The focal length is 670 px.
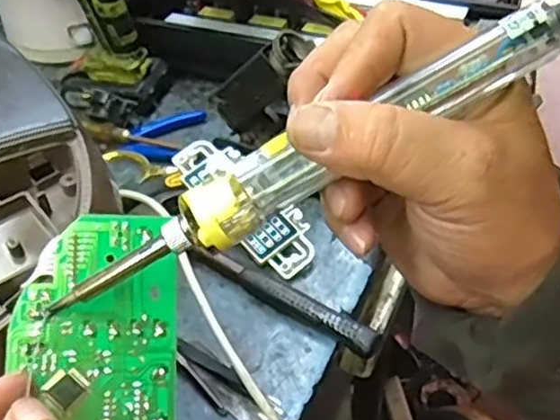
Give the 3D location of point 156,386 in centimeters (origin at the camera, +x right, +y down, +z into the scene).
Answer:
(-4.9, 7.1, 27.5)

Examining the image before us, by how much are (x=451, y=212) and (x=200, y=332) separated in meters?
0.34

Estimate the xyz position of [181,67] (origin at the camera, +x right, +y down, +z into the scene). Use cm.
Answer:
(-11.6, -16.9, 80.4)

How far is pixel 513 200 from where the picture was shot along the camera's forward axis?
8.91 inches

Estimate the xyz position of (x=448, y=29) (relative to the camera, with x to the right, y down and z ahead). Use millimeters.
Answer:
(61, -66, 241)

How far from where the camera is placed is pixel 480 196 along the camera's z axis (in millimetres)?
220

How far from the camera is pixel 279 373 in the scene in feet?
1.64

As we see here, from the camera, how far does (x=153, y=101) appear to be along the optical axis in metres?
0.77

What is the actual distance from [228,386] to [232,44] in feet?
1.33

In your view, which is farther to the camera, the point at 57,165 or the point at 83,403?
the point at 57,165

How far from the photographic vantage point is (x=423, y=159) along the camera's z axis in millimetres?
214

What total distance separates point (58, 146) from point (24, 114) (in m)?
0.02

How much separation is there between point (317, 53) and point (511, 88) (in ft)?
0.24

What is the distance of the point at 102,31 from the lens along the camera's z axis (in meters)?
0.72

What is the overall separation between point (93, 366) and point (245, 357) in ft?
0.83

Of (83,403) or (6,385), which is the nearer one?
(6,385)

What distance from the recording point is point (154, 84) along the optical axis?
2.532 feet

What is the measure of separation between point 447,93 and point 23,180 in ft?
0.67

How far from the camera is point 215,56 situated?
2.537 feet

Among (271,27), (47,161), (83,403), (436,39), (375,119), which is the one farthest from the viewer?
(271,27)

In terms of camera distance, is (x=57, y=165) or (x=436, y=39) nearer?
(x=436, y=39)

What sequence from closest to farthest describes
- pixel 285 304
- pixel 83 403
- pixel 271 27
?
pixel 83 403, pixel 285 304, pixel 271 27

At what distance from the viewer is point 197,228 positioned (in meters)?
0.24
